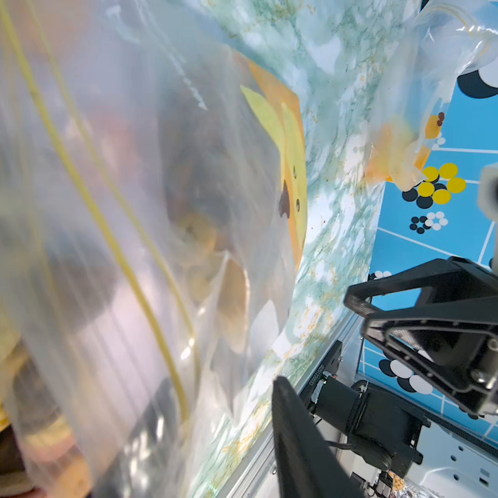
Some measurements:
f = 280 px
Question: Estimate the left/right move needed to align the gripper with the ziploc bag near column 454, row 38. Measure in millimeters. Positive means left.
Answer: -266

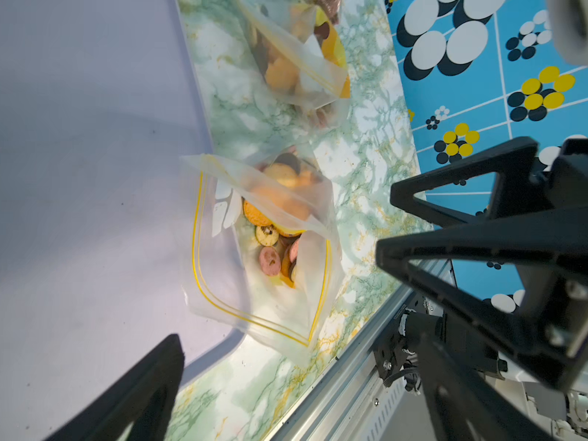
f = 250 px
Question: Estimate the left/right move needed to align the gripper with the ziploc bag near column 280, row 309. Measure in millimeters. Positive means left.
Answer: 17

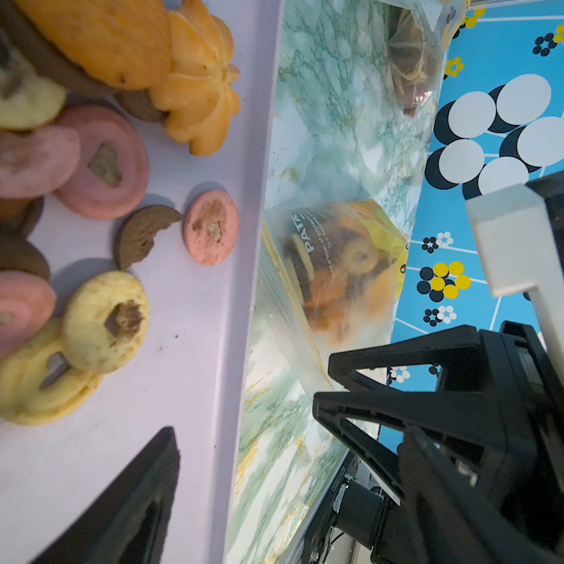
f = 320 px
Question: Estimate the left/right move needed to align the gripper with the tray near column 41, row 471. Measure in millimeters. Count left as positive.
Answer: 80

